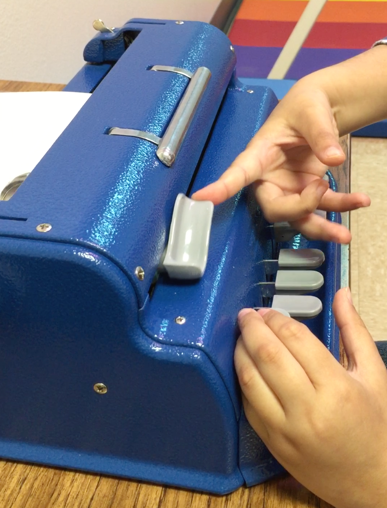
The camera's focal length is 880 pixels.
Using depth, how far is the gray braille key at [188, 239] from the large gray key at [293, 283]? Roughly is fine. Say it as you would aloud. seventy-six millimetres
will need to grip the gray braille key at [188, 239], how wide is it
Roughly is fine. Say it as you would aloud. twenty millimetres
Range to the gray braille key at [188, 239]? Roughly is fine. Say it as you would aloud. four hundred thirty-eight millimetres
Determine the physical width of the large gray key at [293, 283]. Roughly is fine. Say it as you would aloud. fourteen millimetres
